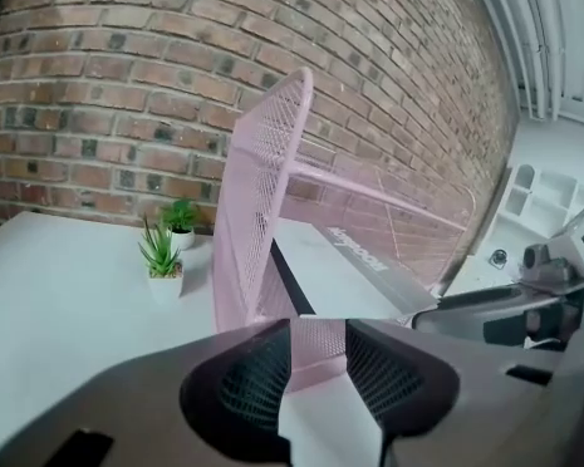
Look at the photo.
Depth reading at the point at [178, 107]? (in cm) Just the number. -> 32.6
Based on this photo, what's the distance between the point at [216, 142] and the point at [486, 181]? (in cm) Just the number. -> 197.7
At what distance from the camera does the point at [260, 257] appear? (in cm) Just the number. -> 9.6
